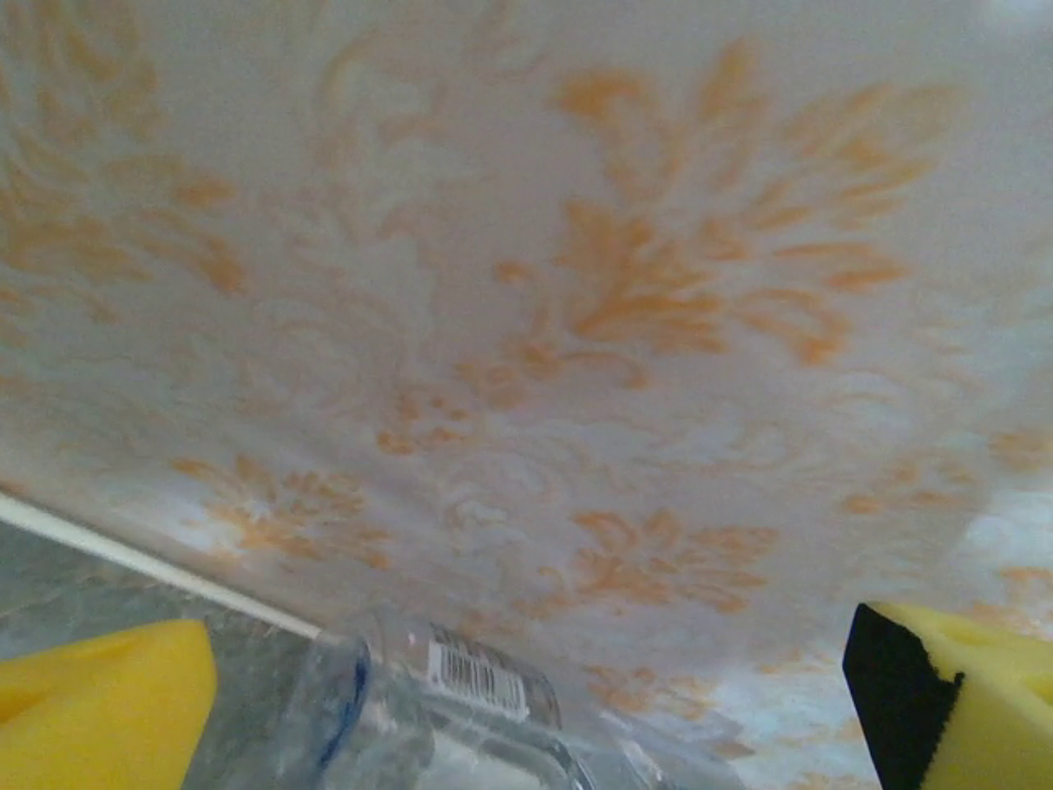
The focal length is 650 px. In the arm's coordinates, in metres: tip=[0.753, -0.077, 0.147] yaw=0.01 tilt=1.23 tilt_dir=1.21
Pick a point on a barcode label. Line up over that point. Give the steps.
Barcode label: at (477, 678)
Going straight down, the gripper lands at: (210, 728)
Offset right in the picture ~ 0.050 m
Offset up in the picture ~ 0.012 m
Picture right, in the arm's axes = (cos(yaw), sin(yaw)) = (cos(0.01), sin(0.01)) = (1.000, 0.010)
Picture up, in the arm's axes = (-sin(yaw), cos(yaw)) = (-0.010, 1.000)
Move = offset right * picture right + offset up * picture up = 0.050 * (1.000, 0.010) + 0.012 * (-0.010, 1.000) = (0.050, 0.013) m
New position = tip + move = (0.753, -0.077) + (0.050, 0.013) = (0.803, -0.064) m
Distance to move = sqrt(0.050**2 + 0.013**2) = 0.052 m
Lined up before the move (within 0.02 m)? 0.052 >= 0.02, so no
